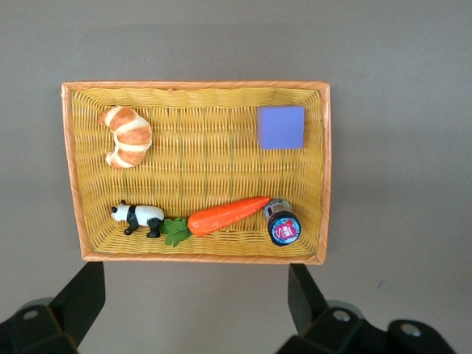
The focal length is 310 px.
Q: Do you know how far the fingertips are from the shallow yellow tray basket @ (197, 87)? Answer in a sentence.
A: The gap from the gripper tips to the shallow yellow tray basket @ (197, 87) is around 0.338 m.
